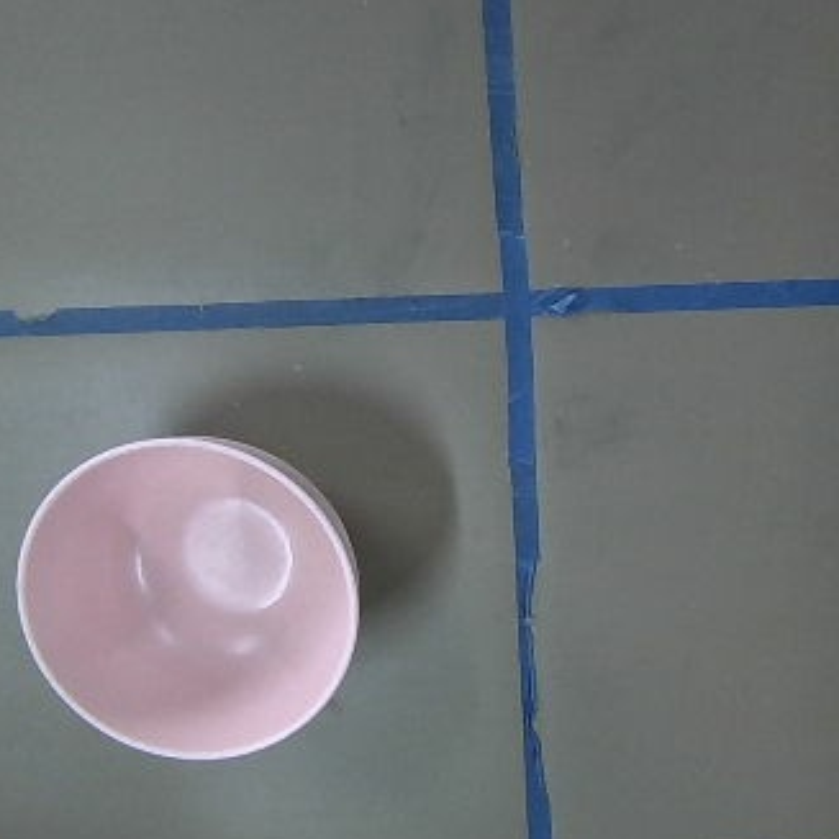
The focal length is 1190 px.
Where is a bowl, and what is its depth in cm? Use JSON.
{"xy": [186, 565], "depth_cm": 46.4}
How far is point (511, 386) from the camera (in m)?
0.45
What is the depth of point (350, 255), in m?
0.44
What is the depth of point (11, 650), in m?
0.48
